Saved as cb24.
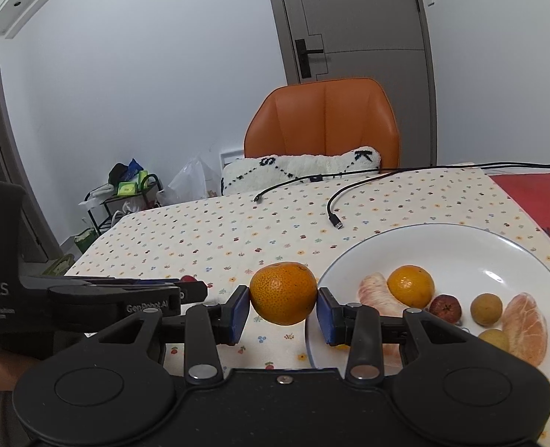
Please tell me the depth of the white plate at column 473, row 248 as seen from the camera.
8 inches
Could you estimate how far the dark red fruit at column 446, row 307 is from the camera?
6 inches
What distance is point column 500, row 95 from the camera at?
29 inches
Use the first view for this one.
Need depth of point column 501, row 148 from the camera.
32 inches
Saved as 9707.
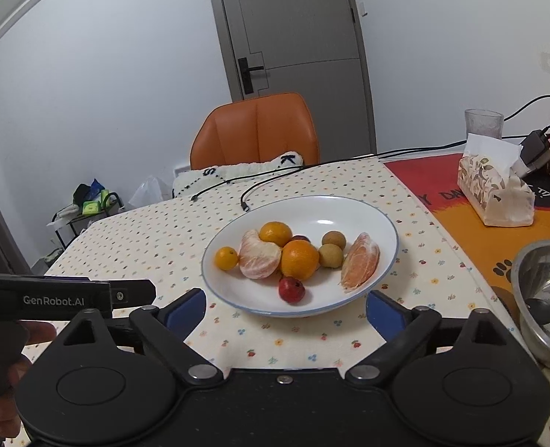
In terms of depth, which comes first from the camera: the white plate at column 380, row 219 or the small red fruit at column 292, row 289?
the small red fruit
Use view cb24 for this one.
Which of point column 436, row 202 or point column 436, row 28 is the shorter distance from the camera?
point column 436, row 202
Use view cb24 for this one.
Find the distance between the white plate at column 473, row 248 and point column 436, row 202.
6 inches
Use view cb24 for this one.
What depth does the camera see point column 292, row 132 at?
32 inches
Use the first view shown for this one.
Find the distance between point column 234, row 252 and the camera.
13 inches
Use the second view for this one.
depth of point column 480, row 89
25 inches
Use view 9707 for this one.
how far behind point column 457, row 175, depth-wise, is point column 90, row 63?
37 inches
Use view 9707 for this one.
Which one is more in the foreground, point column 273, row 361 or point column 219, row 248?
point column 273, row 361
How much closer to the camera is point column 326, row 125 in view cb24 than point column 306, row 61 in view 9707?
28 inches
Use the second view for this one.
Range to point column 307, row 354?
8 inches
